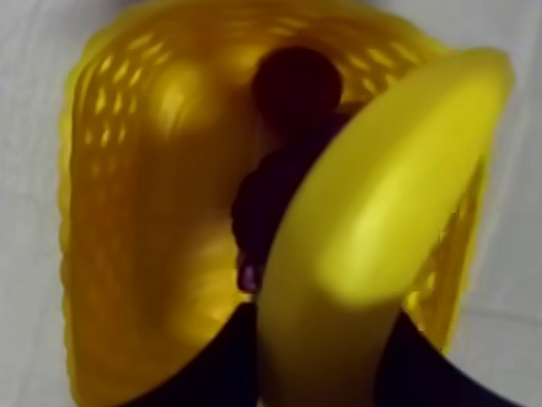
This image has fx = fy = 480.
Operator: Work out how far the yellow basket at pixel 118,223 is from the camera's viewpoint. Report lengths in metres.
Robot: 0.233 m from the camera.
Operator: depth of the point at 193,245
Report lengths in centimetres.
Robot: It's about 28.3 cm away.
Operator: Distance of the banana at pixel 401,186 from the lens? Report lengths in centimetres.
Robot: About 9.0 cm.
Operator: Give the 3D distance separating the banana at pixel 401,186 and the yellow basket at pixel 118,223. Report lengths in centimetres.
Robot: It's about 17.6 cm.
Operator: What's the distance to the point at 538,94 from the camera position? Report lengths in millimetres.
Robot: Looks like 304 mm.
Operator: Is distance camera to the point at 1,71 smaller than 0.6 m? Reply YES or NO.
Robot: YES
